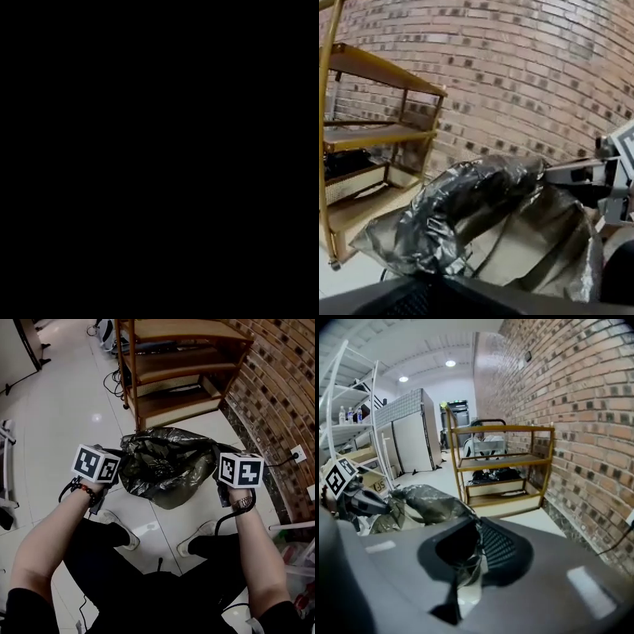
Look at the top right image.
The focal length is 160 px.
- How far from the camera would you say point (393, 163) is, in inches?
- 38.6 in
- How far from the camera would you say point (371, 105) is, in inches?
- 39.2 in
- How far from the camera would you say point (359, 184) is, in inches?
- 29.1 in
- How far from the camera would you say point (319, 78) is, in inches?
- 9.0 in
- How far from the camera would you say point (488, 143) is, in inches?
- 36.3 in
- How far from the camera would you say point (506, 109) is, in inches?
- 34.7 in
